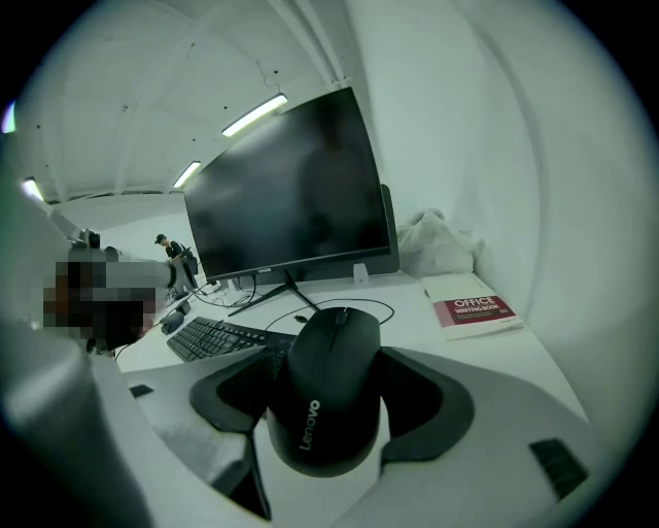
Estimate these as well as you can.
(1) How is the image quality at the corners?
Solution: Dark, with fisheye vignetting
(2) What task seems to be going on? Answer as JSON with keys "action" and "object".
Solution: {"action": "gripping", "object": "computer mouse"}
(3) Between pixel 345,374 and pixel 216,196, which is further from where the shot was taken?
Solution: Pixel 216,196
(4) Does pixel 238,263 sit beyond the 60 centimetres mark from the camera?
Solution: No
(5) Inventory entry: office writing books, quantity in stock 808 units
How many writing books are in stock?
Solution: 808 units
(6) So how far away from us is the black Lenovo mouse at pixel 328,387 in this picture?
Solution: 7.3 centimetres
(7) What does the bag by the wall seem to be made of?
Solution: Thin white plastic
